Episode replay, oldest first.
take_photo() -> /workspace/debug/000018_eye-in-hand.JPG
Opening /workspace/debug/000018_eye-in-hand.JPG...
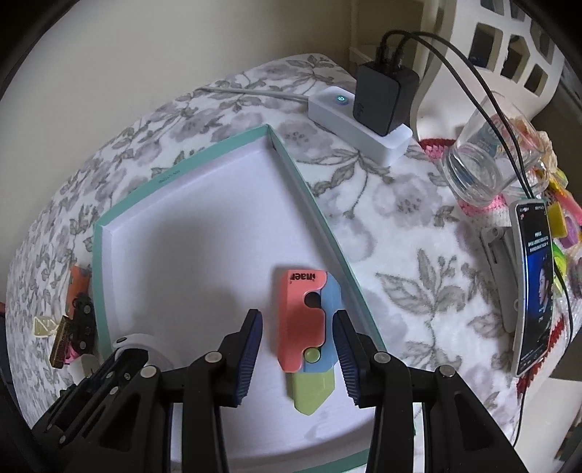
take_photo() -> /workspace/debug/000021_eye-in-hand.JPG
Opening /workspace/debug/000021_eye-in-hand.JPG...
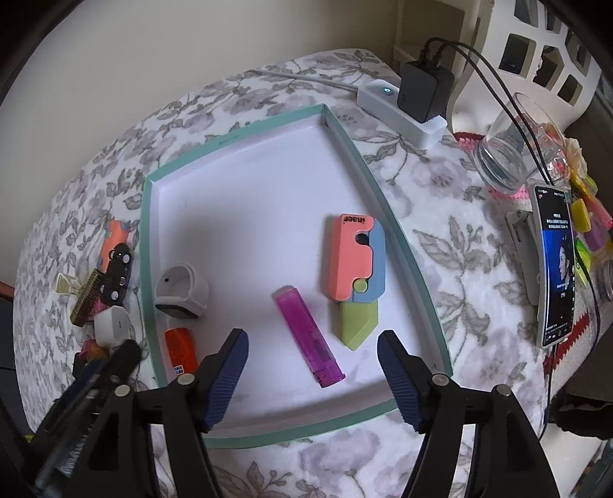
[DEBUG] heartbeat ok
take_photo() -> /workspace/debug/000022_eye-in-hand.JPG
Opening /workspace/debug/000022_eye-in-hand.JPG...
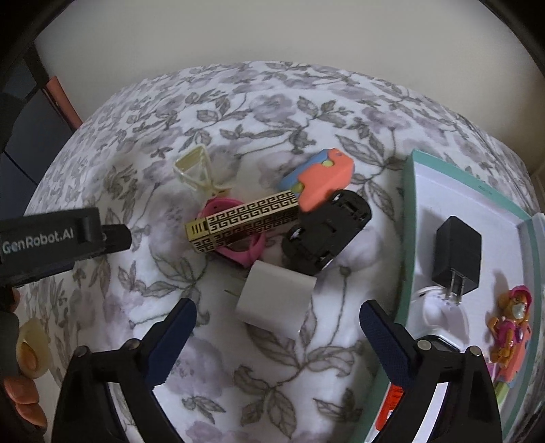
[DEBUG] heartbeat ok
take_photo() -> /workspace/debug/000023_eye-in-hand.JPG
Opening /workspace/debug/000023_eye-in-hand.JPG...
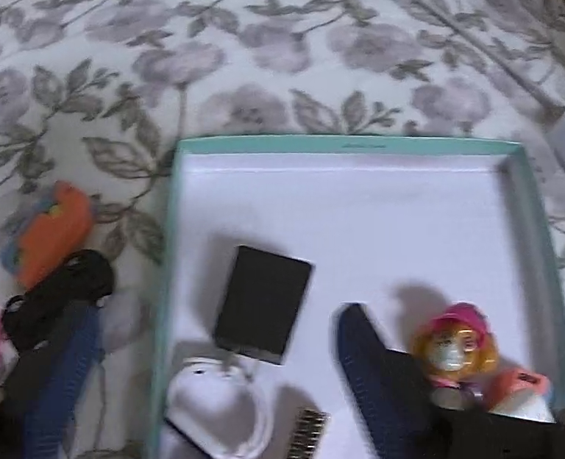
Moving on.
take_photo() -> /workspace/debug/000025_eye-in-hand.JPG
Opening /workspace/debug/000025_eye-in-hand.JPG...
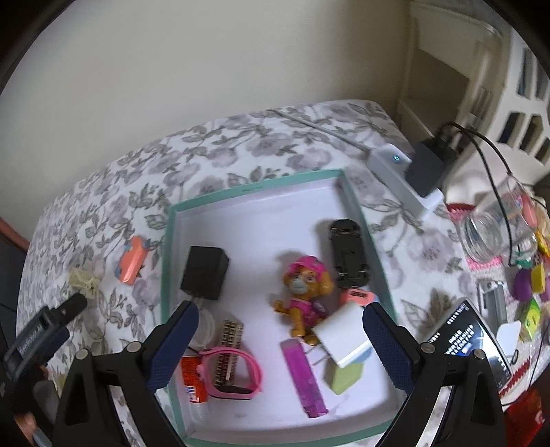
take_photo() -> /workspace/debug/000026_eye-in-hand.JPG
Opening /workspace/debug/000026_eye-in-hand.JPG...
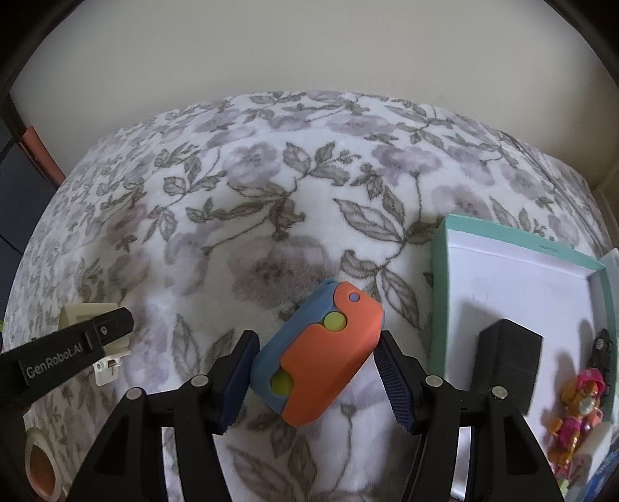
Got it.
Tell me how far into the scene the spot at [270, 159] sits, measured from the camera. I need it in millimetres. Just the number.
219
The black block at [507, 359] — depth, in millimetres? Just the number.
91
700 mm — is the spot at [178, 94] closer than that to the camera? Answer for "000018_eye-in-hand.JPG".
Yes
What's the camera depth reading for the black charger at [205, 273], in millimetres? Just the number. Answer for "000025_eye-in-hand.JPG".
205
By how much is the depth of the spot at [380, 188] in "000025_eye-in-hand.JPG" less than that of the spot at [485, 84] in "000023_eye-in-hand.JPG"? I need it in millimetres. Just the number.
73
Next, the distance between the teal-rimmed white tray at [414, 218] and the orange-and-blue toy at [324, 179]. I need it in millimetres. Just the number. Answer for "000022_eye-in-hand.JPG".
79
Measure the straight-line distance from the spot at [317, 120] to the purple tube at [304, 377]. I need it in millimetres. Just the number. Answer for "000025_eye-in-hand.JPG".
400
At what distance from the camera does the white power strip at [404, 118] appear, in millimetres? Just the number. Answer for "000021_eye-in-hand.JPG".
210
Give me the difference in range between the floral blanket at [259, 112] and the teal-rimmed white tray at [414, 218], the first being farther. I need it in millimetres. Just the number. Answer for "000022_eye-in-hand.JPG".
107
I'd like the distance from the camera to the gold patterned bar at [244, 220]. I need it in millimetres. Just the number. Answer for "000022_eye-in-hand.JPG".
136
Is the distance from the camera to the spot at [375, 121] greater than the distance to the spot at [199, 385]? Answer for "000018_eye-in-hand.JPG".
Yes
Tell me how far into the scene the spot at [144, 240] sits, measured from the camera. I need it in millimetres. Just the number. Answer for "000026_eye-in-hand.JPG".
193
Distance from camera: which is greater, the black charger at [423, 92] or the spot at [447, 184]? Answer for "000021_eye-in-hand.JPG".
spot at [447, 184]
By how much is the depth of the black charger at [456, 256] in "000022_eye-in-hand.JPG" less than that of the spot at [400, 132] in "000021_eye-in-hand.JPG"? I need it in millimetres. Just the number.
119
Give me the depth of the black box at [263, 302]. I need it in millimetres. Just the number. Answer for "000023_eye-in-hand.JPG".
225
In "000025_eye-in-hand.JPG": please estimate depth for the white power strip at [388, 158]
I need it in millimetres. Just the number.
248
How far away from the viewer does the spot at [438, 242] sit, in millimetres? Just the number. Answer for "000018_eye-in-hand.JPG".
171
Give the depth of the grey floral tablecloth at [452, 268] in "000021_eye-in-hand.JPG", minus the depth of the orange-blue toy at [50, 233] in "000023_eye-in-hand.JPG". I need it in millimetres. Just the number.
-61
